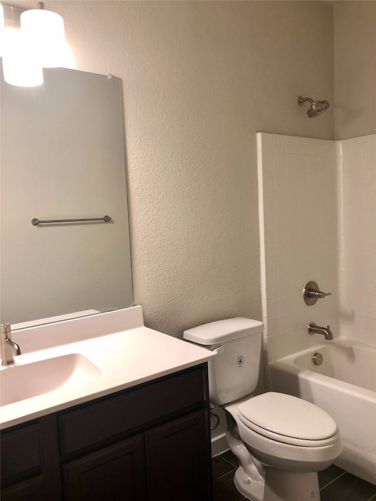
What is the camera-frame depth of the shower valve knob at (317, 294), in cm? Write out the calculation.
Edges: (307, 305), (329, 292)
Real span across the line of sight ≈ 16.3 cm
Span in the image = sqrt((329 - 307)^2 + (305 - 292)^2) = 26 px
Focal length ≈ 410 px
Depth = focal length * real span / span in the image = 410 * 16.3 / 26 = 257.0 cm
